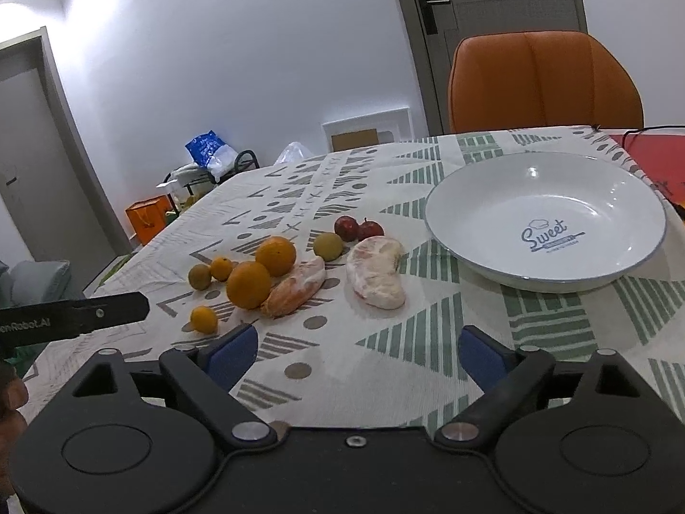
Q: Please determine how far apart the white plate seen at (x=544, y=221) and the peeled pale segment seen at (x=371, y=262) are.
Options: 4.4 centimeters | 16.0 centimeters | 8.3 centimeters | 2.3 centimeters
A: 16.0 centimeters
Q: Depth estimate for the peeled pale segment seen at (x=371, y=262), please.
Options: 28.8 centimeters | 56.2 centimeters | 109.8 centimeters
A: 28.8 centimeters
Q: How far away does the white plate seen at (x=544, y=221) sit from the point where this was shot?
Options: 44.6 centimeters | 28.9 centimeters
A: 28.9 centimeters
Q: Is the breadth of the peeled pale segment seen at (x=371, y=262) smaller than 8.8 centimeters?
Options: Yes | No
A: Yes
